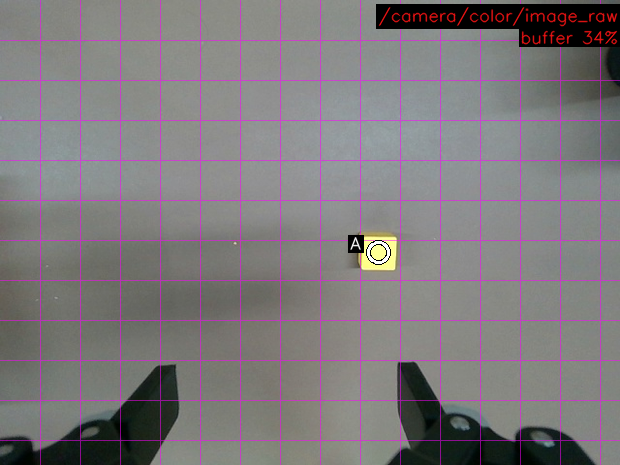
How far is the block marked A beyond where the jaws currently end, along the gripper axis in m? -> Approximately 0.385 m.
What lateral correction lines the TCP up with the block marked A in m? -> Right 0.111 m.
